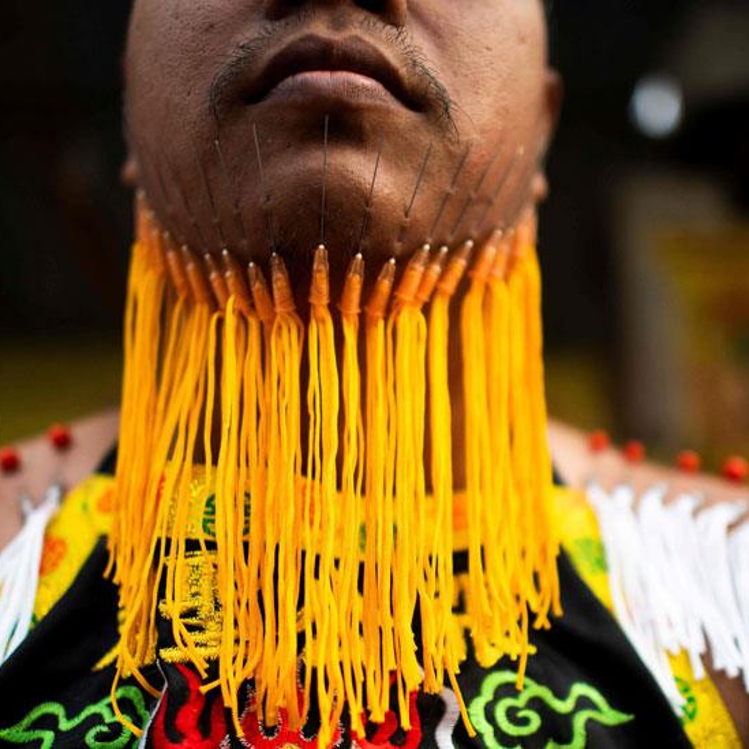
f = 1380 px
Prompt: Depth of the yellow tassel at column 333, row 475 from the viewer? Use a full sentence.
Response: Along the camera's viewing axis, the yellow tassel at column 333, row 475 is 48 cm out.

